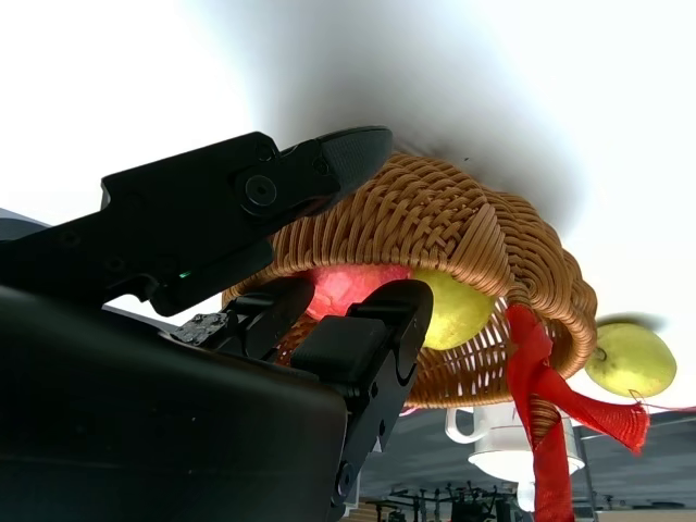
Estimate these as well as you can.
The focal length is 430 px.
**In terms of distance from the camera, by what margin does the spot at column 554, row 196 exceed the spot at column 569, row 88? Round it.**
Estimated 0.07 m.

**What's the distance to the spot at column 392, row 116 from the camera position? Round it.**
Approximately 0.23 m.

**What's the length of the vector from the spot at column 654, row 172 to the spot at column 554, row 196? Round it.**
approx 0.05 m

**Tell me how far into the scene the spot at column 654, row 172 sits, measured from the camera. Round it.**
I'd estimate 0.25 m.

**What's the depth of the spot at column 543, row 171 in this frame? Round it.**
0.26 m, roughly.

**how far between the spot at column 392, row 116 and the spot at column 569, row 88
Round it.**
About 0.09 m.

